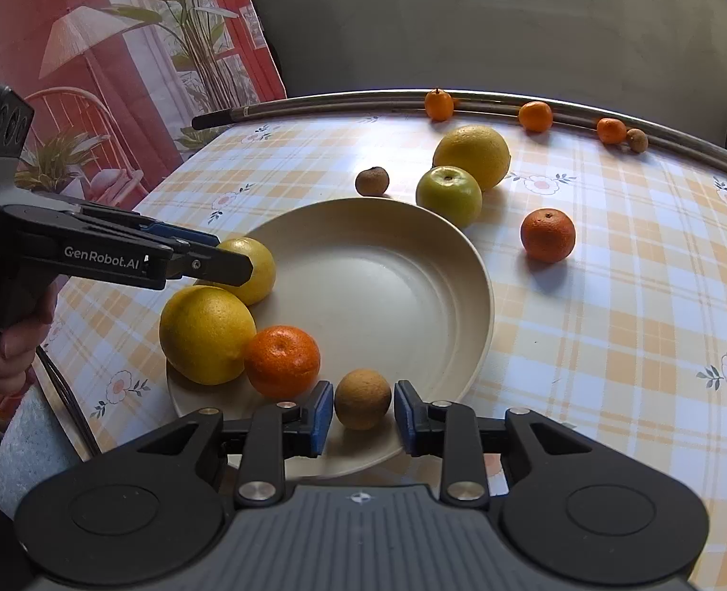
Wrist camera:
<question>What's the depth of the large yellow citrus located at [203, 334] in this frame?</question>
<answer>163 millimeters.</answer>
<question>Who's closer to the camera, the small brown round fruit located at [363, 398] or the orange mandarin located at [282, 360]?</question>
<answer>Going with the small brown round fruit.</answer>
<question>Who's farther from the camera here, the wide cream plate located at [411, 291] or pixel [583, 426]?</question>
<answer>Looks like the wide cream plate located at [411, 291].</answer>
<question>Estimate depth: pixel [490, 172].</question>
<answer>Looks like 241 millimeters.</answer>
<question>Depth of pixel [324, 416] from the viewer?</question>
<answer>About 108 millimeters.</answer>
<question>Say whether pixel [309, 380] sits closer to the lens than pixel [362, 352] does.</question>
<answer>Yes</answer>
